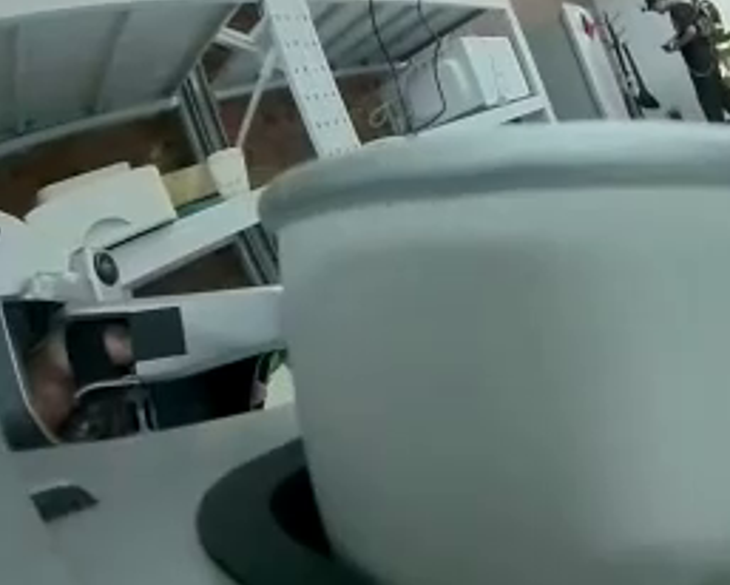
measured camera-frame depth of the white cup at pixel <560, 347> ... 0.043 m.
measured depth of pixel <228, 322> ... 0.189 m.
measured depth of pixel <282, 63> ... 0.824 m.
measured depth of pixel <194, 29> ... 0.900 m.
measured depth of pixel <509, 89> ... 1.264 m.
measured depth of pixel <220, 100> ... 1.372 m.
